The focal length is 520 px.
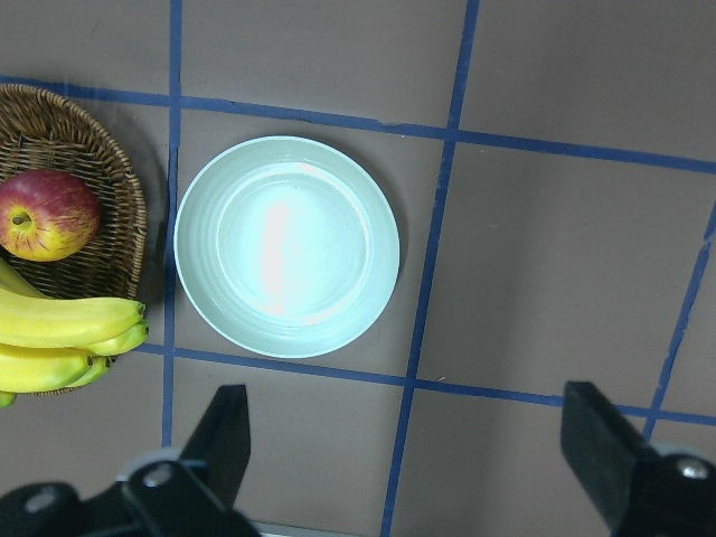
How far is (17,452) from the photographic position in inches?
21.92

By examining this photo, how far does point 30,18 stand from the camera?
0.436 meters

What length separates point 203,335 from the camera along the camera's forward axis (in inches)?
19.96

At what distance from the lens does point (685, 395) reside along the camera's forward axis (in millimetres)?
501

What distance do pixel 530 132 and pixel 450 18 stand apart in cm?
11.4

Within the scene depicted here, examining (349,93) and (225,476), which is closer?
(225,476)

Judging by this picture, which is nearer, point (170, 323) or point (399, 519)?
point (170, 323)

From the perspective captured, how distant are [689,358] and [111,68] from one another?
58.2 centimetres

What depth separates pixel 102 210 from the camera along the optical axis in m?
0.471

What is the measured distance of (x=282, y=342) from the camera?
484mm

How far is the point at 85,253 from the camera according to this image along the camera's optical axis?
18.96 inches

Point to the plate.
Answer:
(288, 246)

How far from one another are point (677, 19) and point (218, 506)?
486mm

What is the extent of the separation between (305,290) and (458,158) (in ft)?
0.589

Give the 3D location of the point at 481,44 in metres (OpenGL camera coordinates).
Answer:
(0.093, 0.181, -0.425)

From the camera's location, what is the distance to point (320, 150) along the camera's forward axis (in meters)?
0.434

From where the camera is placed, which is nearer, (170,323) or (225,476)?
(225,476)

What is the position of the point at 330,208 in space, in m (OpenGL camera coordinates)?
(-0.032, 0.051, -0.459)
